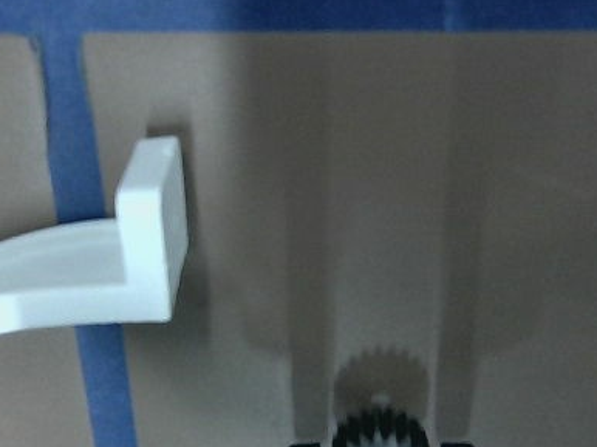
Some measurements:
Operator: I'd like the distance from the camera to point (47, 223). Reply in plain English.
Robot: Roughly 0.146 m from the viewpoint.
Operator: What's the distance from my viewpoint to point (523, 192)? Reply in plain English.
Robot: Looks like 0.141 m.
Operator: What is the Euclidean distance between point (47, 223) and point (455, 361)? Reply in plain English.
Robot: About 0.091 m, straight-line.
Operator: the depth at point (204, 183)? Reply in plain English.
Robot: That's 0.142 m.
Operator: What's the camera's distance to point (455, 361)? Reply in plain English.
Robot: That's 0.157 m.
